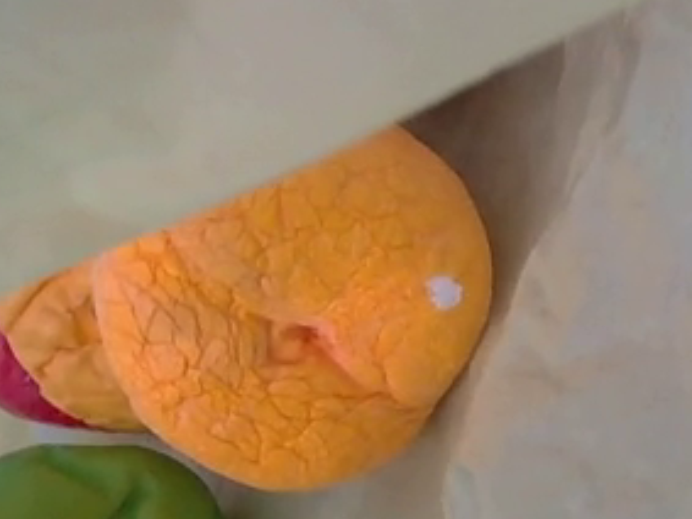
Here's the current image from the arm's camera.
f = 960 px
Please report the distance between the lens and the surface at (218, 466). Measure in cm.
It's 16.1 centimetres away.
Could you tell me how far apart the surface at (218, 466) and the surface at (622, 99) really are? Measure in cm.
Roughly 9.2 centimetres.
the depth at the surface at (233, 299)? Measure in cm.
The surface at (233, 299) sits about 15.3 centimetres away.
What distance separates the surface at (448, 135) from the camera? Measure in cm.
It's 20.2 centimetres away.
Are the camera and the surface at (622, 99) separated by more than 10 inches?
no
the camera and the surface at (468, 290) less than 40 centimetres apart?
yes
